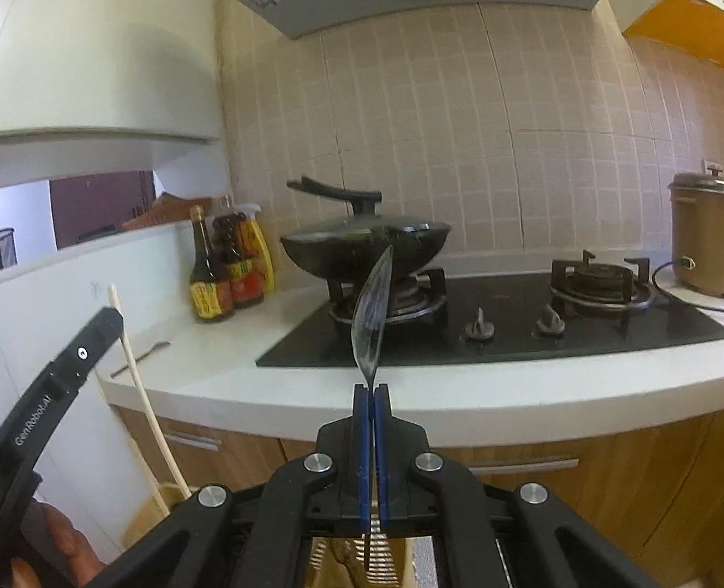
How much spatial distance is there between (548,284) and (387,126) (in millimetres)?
554

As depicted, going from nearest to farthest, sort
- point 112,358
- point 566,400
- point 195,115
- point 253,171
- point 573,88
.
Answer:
point 566,400
point 112,358
point 573,88
point 195,115
point 253,171

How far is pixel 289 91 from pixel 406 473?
3.322ft

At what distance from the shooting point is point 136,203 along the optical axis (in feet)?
3.55

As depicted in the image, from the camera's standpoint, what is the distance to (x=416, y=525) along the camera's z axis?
62 mm

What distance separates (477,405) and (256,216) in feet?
2.83

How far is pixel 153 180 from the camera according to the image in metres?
1.03

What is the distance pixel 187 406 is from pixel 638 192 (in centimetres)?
111.7

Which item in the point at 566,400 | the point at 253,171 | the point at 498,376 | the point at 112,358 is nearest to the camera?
the point at 566,400

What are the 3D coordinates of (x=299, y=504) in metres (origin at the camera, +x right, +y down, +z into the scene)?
(-0.014, 0.046, 0.062)

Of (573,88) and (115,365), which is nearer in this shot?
(115,365)

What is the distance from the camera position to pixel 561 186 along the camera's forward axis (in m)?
0.72

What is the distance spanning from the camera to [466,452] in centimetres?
32.0

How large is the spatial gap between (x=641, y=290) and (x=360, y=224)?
20.78 inches

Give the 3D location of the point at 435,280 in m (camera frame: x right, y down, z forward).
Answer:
(0.134, -0.025, 0.605)

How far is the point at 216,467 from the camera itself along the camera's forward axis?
0.46 metres

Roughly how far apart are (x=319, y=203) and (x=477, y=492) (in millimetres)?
904

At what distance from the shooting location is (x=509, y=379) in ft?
1.08

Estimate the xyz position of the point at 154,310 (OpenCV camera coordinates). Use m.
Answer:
(-0.470, 0.030, 0.655)

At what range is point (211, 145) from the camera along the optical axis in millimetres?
904

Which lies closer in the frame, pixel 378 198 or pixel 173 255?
pixel 378 198

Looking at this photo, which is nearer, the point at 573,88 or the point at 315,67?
the point at 573,88

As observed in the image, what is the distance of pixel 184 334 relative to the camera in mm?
679
